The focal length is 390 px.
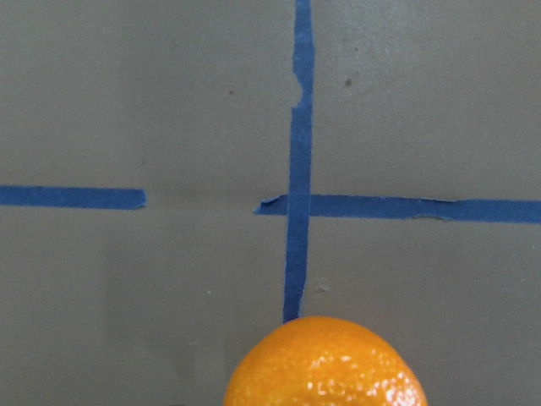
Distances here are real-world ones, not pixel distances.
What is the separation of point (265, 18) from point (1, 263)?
0.573 feet

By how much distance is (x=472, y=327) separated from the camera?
0.170 meters

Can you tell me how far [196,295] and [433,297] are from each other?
0.106 m

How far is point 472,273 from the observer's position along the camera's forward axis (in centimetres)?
17.1

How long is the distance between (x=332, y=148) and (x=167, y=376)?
0.129m

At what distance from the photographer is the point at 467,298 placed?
0.171 m

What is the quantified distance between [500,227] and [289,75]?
117 mm

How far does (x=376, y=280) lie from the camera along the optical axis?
17.4 cm

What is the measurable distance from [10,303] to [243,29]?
17.3 centimetres

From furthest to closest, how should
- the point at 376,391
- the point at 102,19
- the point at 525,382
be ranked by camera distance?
the point at 102,19, the point at 525,382, the point at 376,391

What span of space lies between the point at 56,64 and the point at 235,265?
134mm

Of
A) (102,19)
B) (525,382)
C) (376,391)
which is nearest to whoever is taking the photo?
(376,391)

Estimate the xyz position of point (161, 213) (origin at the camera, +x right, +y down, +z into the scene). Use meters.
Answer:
(-0.052, 0.006, 0.185)

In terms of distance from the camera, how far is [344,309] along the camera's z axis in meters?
0.174

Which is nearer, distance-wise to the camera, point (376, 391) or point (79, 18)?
point (376, 391)

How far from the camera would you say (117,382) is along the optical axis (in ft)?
0.592

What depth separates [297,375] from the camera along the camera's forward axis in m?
0.128

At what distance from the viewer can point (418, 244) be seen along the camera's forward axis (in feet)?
0.571

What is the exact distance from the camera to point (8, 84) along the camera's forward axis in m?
0.196

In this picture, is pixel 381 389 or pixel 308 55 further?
pixel 308 55

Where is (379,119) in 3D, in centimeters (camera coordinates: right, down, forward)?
(4.9, -3.8, 17.9)

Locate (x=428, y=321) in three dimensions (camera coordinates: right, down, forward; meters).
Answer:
(0.069, 0.053, 0.171)
